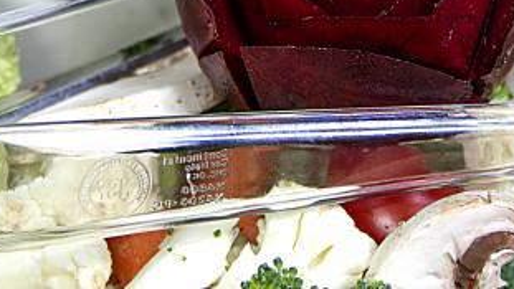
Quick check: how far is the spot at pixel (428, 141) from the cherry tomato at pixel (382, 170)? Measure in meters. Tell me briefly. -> They're about 0.01 metres apart.
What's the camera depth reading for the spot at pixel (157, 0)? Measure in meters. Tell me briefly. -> The spot at pixel (157, 0) sits about 0.45 metres away.
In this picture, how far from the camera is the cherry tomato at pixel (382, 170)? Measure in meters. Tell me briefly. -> Approximately 0.40 metres.
